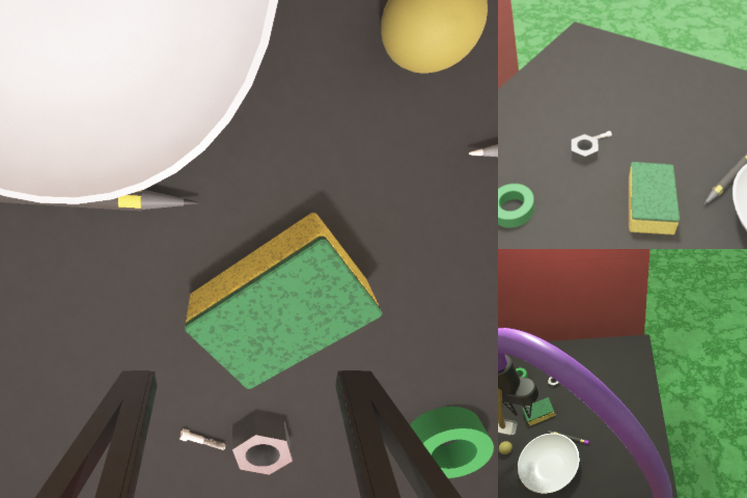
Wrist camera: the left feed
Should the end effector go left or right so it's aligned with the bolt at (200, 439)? left
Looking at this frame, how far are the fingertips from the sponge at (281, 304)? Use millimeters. 156 millimeters
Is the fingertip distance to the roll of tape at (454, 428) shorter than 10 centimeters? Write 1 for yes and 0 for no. 0
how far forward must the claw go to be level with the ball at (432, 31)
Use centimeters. 13.0 centimeters
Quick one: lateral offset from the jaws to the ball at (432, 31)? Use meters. 0.070 meters to the right
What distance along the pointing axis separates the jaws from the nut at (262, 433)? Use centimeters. 14.2 centimeters
